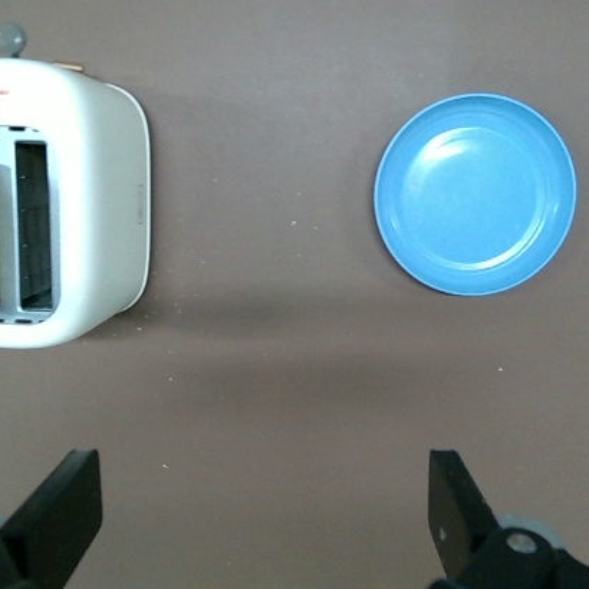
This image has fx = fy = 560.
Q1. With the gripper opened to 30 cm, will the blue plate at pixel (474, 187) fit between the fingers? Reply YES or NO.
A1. YES

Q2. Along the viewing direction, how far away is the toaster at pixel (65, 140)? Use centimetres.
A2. 41.2

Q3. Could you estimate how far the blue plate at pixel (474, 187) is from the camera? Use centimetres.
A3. 56.3

